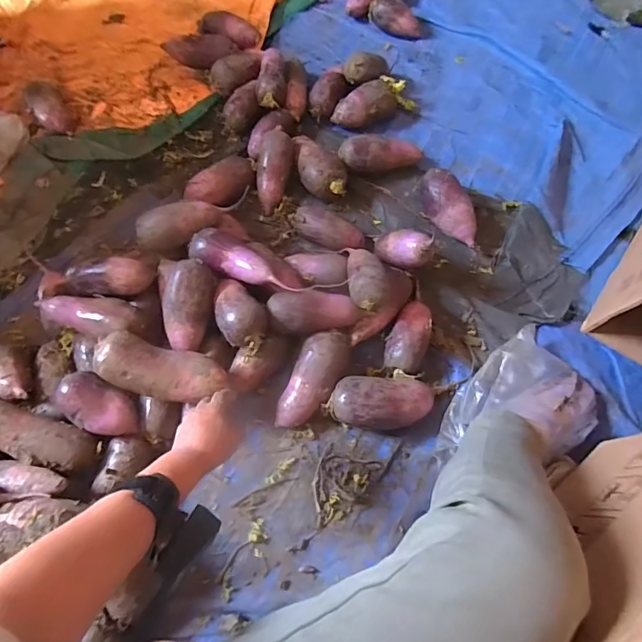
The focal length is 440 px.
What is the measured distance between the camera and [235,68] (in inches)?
36.06

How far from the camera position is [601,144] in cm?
87.9

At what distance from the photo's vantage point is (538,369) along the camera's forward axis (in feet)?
2.369

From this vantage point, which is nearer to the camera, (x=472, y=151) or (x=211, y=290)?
(x=211, y=290)

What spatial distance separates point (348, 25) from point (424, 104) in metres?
0.302

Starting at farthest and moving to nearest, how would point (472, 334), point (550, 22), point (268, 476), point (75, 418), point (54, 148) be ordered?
point (550, 22)
point (54, 148)
point (472, 334)
point (268, 476)
point (75, 418)

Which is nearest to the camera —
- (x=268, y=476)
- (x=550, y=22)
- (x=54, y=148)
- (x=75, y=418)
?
(x=75, y=418)

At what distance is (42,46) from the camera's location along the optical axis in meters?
0.994

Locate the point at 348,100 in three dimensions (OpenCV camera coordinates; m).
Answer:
(0.055, -0.447, 0.884)

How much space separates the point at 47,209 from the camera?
0.869m

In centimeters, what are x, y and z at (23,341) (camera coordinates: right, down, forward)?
(-51.8, 3.6, 76.0)

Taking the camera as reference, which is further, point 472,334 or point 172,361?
point 472,334

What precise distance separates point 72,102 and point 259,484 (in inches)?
35.54

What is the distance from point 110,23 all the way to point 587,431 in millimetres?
1335

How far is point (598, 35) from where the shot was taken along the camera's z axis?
3.234ft

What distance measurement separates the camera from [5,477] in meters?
0.572

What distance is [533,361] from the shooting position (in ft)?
2.403

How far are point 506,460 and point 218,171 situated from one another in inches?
26.91

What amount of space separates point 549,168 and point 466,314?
348 mm

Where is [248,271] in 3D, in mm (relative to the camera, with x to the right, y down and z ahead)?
(-114, -78, 682)

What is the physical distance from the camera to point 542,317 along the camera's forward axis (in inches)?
29.93

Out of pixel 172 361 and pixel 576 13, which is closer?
pixel 172 361

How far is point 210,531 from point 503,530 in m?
0.257
